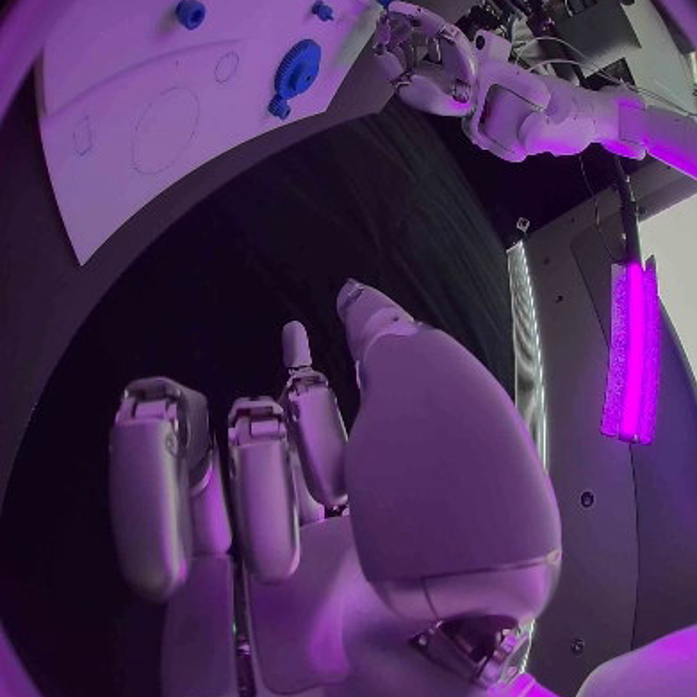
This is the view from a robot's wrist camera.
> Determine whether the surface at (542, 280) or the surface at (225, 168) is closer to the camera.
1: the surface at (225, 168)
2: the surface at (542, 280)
1: the surface at (225, 168)
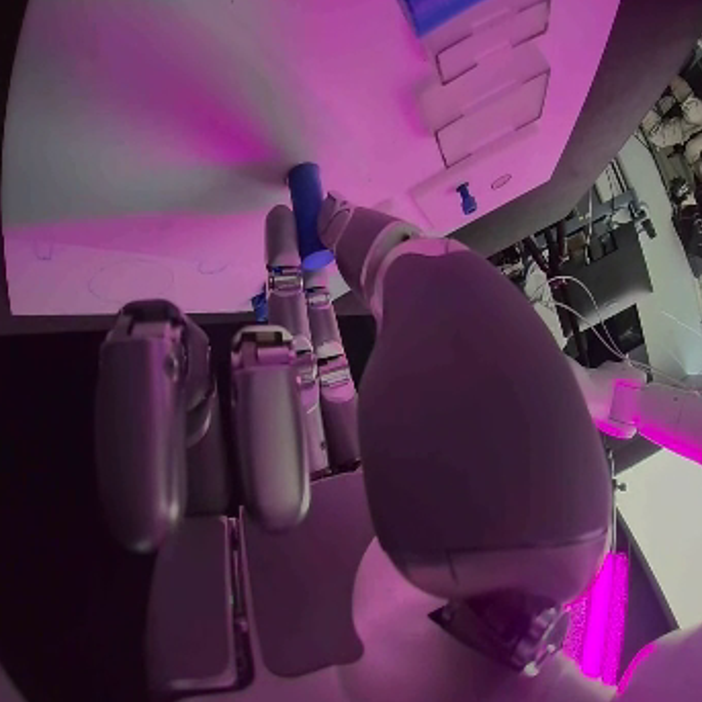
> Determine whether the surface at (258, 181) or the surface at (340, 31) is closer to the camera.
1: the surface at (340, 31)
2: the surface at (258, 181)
1: the surface at (340, 31)
